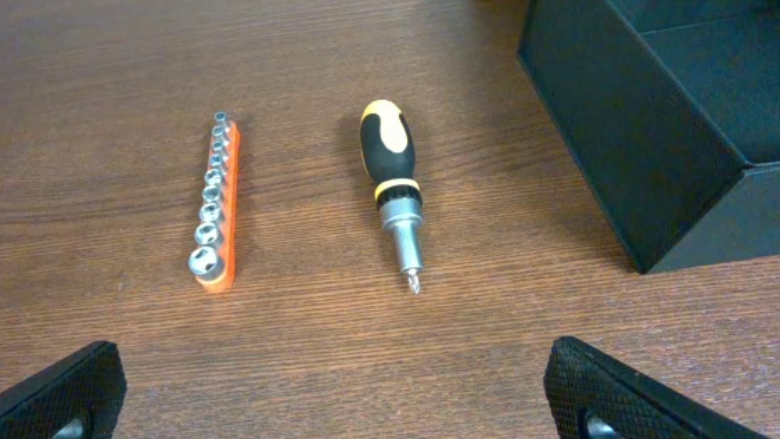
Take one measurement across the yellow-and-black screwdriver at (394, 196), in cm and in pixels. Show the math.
Actual size ~ 2.3 cm
Edge pixels: (376, 200), (418, 193)
Size in pixels = sqrt((418 - 376)**2 + (200 - 193)**2) = 43 px
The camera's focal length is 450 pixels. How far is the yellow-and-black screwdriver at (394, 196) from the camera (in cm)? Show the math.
Depth = focal length * actual size / size in pixels = 450 * 2.3 / 43 = 24.1 cm
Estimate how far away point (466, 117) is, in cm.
29.3
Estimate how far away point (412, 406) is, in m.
0.197
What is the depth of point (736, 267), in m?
0.215
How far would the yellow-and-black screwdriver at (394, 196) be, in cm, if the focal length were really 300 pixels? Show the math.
Depth = focal length * actual size / size in pixels = 300 * 2.3 / 43 = 16.0 cm
